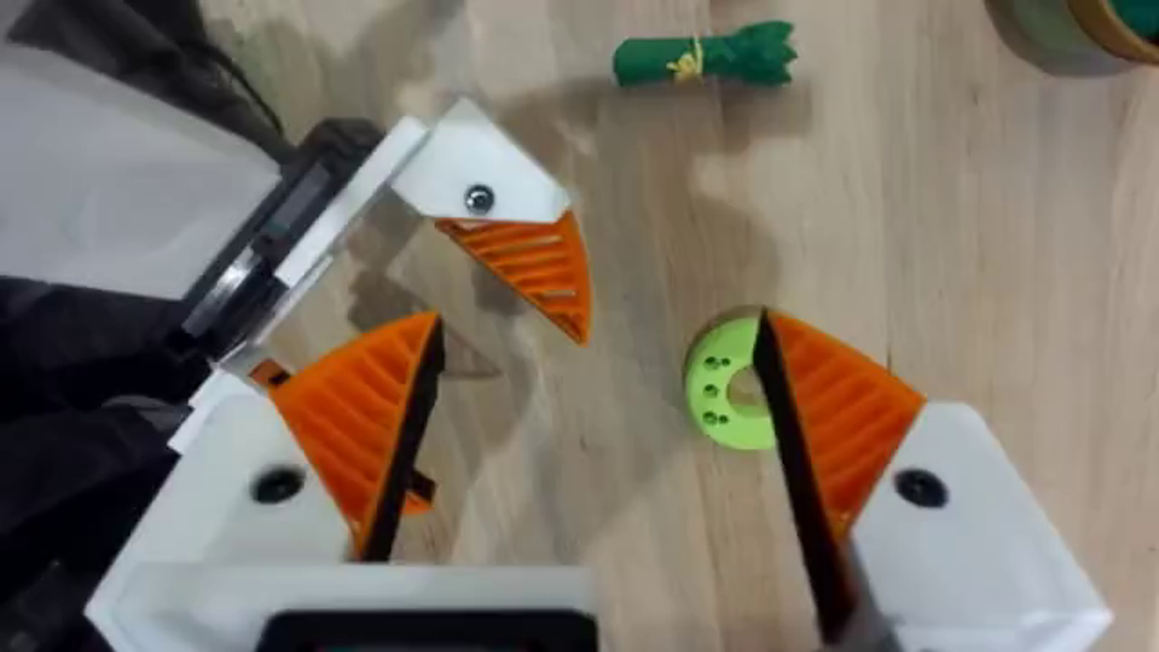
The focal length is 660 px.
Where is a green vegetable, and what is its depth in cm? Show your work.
Position in the image: (707, 55)
Opposite edges: (614, 53), (795, 53)
Size in the image = 795 - 614 = 181 px
Physical size: about 9.7 cm
Distance = focal length * physical size / size in the image = 660 * 9.7 / 181 = 35.4 cm
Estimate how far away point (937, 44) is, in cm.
38.0
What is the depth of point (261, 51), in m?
0.388
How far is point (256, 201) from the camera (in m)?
0.216
